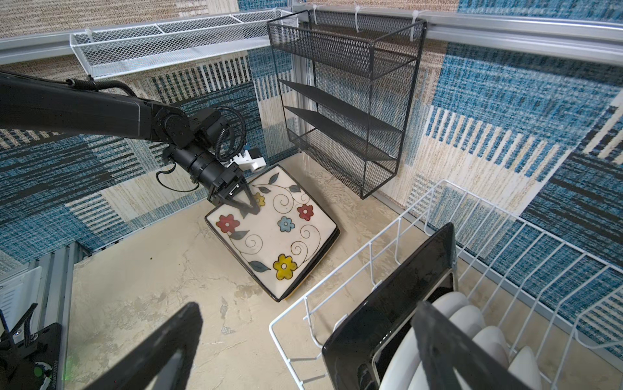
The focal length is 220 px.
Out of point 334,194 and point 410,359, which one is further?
point 334,194

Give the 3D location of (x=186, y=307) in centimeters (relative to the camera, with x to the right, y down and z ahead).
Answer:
(-4.9, 4.3, 8.8)

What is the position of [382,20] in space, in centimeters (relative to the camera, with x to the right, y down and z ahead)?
(13.7, -29.6, 40.4)

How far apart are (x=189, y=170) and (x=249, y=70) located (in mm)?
360

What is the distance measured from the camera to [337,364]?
0.197 m

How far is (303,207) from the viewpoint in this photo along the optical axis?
545mm

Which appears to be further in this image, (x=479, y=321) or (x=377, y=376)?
(x=479, y=321)

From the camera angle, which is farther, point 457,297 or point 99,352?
point 99,352

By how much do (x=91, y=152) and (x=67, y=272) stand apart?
27.1 cm

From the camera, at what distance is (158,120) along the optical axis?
1.170 feet

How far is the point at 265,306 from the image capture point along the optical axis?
438 mm

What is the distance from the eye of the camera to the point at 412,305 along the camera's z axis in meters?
0.230

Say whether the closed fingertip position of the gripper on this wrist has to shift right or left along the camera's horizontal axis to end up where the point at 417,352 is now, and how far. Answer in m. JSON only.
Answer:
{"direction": "right", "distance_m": 0.107}

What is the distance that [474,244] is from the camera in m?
0.479

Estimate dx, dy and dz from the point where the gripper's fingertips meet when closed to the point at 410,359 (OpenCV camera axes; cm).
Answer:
(9.9, 10.0, 11.8)

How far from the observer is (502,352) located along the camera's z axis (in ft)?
0.722

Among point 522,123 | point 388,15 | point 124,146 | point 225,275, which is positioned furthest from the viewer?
point 124,146

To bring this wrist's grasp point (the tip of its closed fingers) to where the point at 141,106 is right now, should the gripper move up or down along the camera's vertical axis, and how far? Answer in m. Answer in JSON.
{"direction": "up", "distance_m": 0.169}

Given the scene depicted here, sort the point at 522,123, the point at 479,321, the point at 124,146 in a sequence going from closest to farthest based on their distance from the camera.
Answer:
1. the point at 479,321
2. the point at 522,123
3. the point at 124,146

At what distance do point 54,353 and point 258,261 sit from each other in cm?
38.4

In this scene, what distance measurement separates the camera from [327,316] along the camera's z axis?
1.376ft

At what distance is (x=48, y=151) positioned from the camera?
0.474 meters

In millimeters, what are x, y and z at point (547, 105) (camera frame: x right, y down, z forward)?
(347, -118, 316)

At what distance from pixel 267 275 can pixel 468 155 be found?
46.0 cm

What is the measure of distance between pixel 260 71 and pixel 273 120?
14.9 cm

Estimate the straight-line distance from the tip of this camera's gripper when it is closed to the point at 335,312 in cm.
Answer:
37.3

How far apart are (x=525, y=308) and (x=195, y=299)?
0.636 metres
